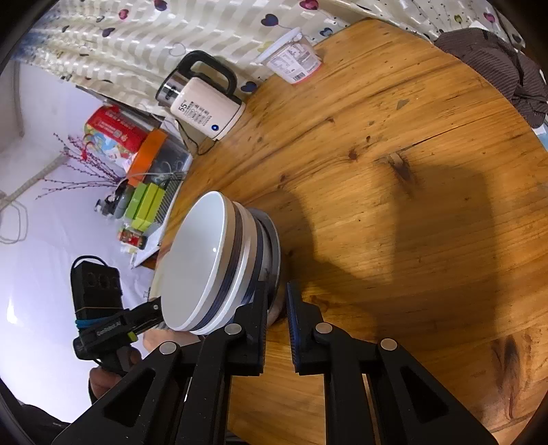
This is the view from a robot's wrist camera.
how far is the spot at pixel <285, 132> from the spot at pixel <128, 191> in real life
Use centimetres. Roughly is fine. approx 72cm
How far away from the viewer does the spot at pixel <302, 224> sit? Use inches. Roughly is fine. Its depth is about 7in.
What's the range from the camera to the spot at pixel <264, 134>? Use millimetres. The camera is 329mm from the spot at pixel <264, 134>.
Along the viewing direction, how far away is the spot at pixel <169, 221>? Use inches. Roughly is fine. Somewhere near 23in.
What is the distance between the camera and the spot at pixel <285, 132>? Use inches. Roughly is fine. Maybe 11in.
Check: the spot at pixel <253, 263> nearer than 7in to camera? Yes
